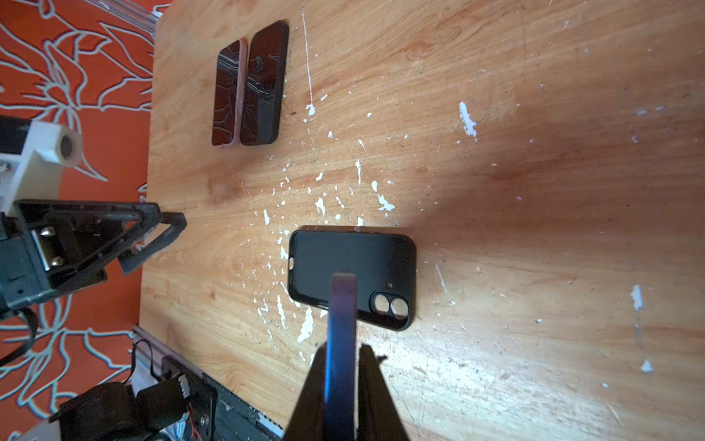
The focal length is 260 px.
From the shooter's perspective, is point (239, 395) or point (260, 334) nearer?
point (260, 334)

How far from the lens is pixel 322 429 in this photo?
6.2 centimetres

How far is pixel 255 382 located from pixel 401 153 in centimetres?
32.3

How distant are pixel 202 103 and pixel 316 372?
1.730 ft

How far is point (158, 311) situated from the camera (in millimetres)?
545

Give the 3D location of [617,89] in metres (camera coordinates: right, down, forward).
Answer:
(0.154, -0.072, 0.153)

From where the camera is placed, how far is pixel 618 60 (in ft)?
0.502

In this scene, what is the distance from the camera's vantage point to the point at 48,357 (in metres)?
0.525

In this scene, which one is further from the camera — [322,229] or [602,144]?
[322,229]

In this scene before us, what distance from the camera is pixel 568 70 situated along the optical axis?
166 mm

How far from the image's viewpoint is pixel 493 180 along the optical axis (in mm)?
188

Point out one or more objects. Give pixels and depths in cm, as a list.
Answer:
- counter (404,371): 22.4 cm

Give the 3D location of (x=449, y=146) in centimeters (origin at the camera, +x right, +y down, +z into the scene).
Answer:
(7.6, -5.6, 20.7)

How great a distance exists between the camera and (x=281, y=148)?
32.8 cm

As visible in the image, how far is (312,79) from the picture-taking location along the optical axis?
29.9cm

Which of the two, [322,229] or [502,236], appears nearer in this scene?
[502,236]

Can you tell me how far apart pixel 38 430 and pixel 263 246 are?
1.106ft

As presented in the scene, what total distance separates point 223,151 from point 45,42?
0.515 meters
